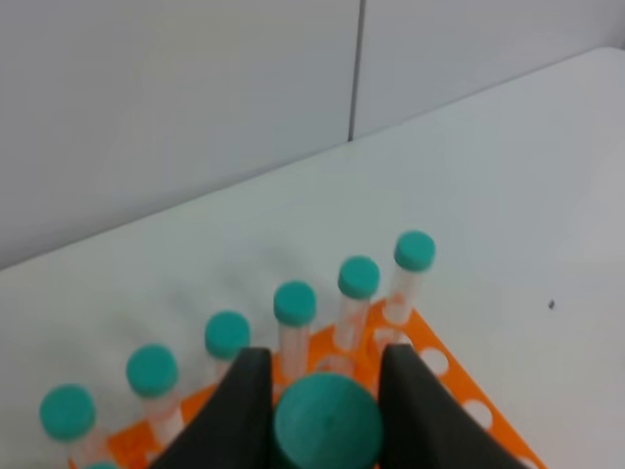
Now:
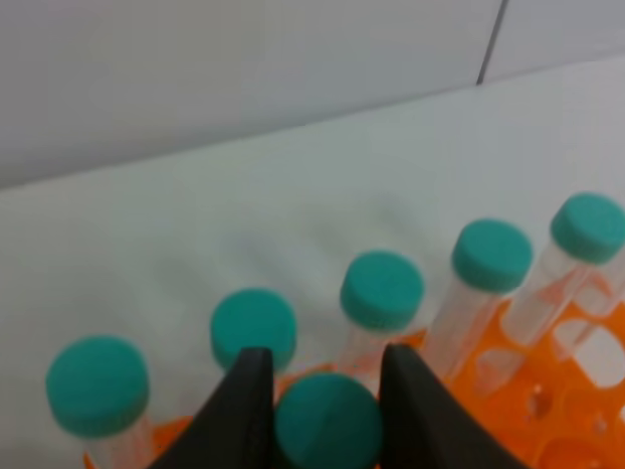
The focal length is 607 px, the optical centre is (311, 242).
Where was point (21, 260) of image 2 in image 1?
[10, 330]
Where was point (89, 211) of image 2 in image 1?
[56, 286]
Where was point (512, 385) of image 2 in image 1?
[351, 374]
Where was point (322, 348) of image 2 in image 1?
hidden
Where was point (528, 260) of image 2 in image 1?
[314, 306]
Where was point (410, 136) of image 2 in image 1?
[295, 192]
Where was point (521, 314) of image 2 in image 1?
[342, 330]
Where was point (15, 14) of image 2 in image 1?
out of view
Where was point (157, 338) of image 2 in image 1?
[114, 374]
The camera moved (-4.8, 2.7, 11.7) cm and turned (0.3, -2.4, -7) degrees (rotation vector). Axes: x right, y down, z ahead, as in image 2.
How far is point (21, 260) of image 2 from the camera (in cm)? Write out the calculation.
In image 1: (10, 330)
Lens distortion: small
Corrected for the turn = (10, 330) rotated by (-0.3, 2.4, 7) degrees = (32, 296)
Disparity in y = 296 − 260 = 36 px
Pixels from centre = 296 − 242 = 54 px
Depth = (focal length × move down − pixels from centre × move ahead) / disparity = (607 × 2.7 − 54 × 11.7) / 36 = (1638.9 − 631.8) / 36 = 1007.1 / 36 = 28.0 cm
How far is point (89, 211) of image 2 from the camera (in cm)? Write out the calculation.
In image 1: (56, 286)
Lens distortion: small
Corrected for the turn = (56, 286) rotated by (-0.3, 2.4, 7) degrees = (82, 259)
Disparity in y = 259 − 211 = 48 px
Pixels from centre = 259 − 242 = 17 px
Depth = (focal length × move down − pixels from centre × move ahead) / disparity = (607 × 2.7 − 17 × 11.7) / 48 = (1638.9 − 198.9) / 48 = 1440 / 48 = 30.0 cm
